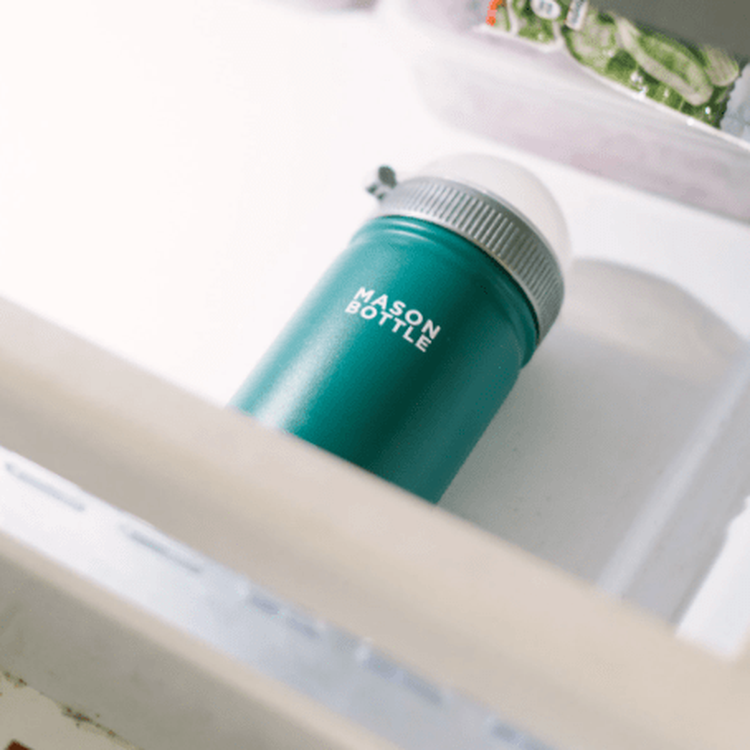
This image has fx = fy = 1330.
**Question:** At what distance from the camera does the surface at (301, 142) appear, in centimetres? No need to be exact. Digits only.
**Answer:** 58

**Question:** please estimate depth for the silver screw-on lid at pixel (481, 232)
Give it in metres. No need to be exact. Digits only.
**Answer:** 0.46

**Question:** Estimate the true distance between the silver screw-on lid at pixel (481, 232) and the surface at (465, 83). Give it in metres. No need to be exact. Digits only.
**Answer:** 0.13

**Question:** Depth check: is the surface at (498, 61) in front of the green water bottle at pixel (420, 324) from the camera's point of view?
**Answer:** no

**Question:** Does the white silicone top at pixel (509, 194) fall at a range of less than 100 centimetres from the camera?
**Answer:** yes

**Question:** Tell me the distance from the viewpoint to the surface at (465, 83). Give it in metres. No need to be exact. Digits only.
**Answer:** 0.57

